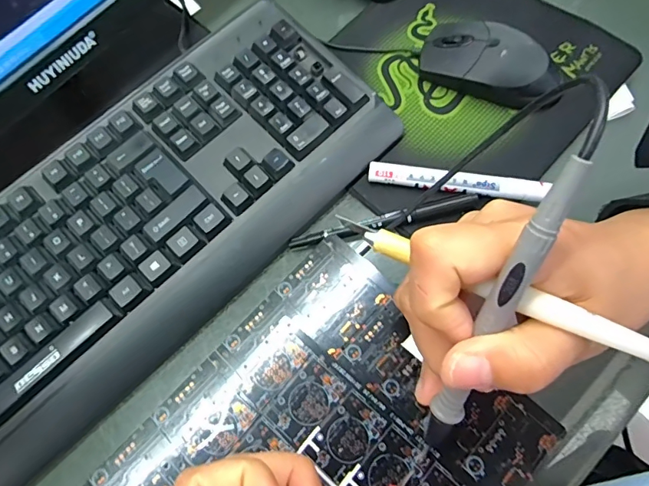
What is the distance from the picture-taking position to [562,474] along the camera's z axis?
0.293 meters

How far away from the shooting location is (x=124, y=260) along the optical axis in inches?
12.25

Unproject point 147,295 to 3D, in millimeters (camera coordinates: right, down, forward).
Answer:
(-118, 35, 310)

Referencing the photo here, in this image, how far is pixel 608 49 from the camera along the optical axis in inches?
14.93

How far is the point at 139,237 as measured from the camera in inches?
12.42

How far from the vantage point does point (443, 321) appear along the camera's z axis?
0.526 feet

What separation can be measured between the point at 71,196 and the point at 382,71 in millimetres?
260

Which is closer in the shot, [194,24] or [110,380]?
[110,380]

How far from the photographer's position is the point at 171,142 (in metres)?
0.331

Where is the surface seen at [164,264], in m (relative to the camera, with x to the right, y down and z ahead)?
(-0.108, 0.014, 0.313)

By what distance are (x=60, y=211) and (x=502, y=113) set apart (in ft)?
1.117

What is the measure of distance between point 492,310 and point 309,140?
0.706 feet

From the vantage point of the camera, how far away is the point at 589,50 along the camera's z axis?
378mm

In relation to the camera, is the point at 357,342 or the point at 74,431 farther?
the point at 74,431

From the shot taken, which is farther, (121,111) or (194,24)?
(194,24)

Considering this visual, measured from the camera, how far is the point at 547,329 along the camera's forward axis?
164 mm

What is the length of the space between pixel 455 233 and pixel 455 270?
1.3 cm

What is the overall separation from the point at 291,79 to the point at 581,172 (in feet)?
0.852

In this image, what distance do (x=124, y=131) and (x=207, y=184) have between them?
71 mm

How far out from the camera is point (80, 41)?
31.5 cm

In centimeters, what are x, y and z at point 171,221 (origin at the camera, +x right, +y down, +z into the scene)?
(-10.6, -1.5, 31.9)

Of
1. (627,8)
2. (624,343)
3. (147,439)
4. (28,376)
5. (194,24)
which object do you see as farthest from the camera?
(627,8)

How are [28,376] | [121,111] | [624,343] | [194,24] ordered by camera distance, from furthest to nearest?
1. [194,24]
2. [121,111]
3. [28,376]
4. [624,343]
